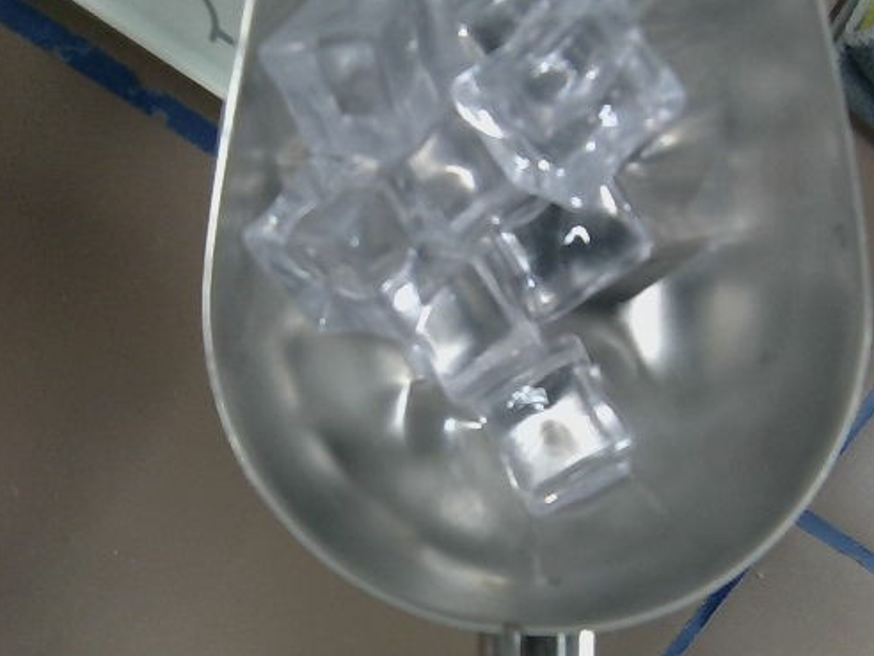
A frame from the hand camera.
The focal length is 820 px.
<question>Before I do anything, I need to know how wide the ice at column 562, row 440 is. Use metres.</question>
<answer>roughly 0.019 m</answer>
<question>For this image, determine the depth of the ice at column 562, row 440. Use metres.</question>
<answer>roughly 0.134 m</answer>
